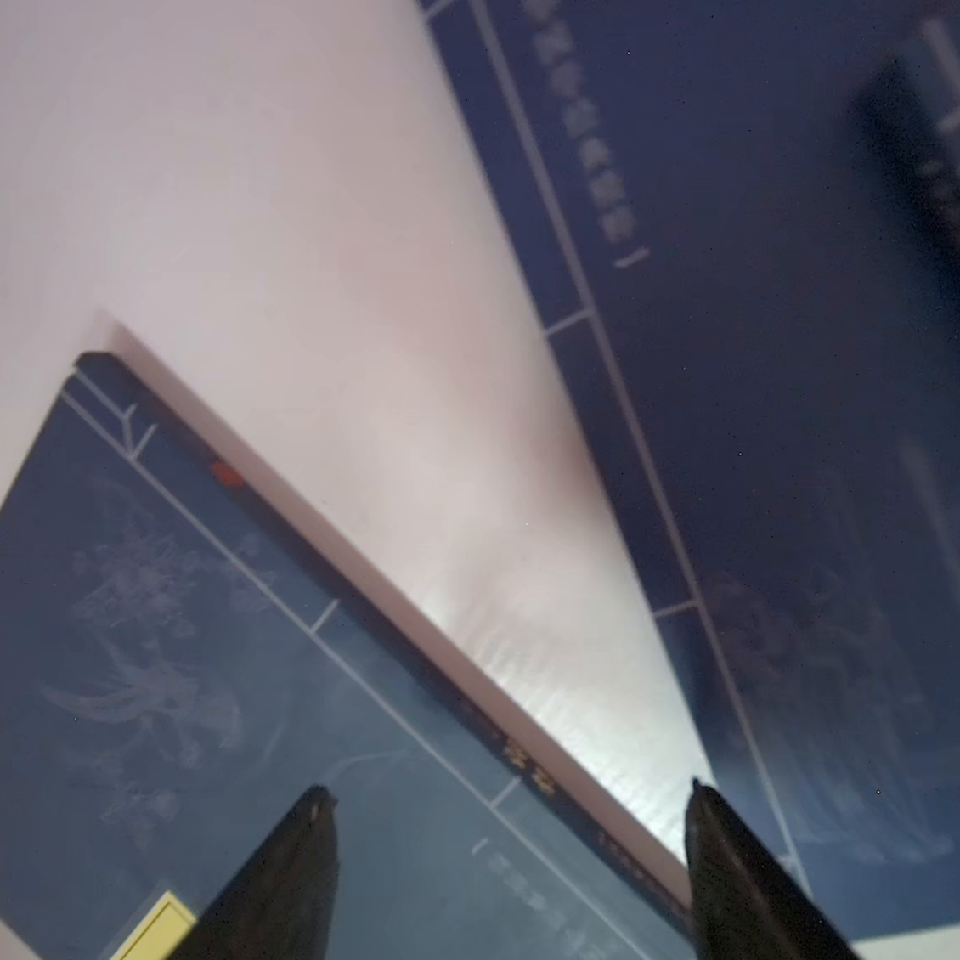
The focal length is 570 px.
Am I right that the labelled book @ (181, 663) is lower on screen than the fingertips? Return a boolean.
false

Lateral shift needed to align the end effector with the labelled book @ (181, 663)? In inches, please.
left by 2.9

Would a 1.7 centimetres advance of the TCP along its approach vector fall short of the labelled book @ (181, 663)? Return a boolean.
true

